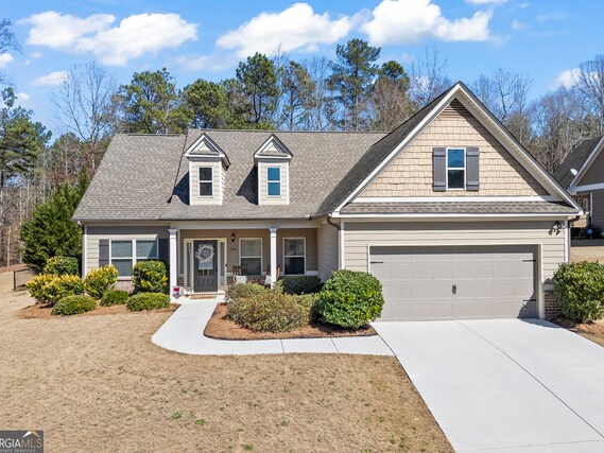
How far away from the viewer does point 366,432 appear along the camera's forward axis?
231 inches

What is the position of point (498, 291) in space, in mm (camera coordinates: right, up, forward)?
(5698, -1877, 11663)

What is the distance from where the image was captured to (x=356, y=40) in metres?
38.0

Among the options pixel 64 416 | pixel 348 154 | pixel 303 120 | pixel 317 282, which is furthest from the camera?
pixel 303 120

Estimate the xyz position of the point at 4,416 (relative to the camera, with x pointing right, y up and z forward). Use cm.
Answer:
(-462, -296, 652)

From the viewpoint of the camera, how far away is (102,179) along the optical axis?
704 inches

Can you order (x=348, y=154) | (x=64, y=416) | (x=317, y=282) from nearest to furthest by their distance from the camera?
(x=64, y=416) < (x=317, y=282) < (x=348, y=154)

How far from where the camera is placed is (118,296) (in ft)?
46.9

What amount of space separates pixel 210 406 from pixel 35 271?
19229 mm

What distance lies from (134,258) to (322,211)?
7.90m

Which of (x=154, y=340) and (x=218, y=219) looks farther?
(x=218, y=219)

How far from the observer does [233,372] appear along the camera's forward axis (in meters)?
7.89

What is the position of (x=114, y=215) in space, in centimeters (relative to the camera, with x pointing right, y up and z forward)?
(-723, 41, 1598)

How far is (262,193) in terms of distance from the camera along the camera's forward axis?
1658 cm

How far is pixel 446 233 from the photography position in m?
11.6

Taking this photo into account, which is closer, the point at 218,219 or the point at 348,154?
the point at 218,219

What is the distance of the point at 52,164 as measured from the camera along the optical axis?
46.0 m

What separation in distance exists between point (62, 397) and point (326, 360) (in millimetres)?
4784

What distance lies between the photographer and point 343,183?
51.8ft

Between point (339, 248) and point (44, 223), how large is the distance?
16.6 metres

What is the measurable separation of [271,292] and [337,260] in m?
2.21

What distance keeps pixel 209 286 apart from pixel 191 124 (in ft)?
81.7
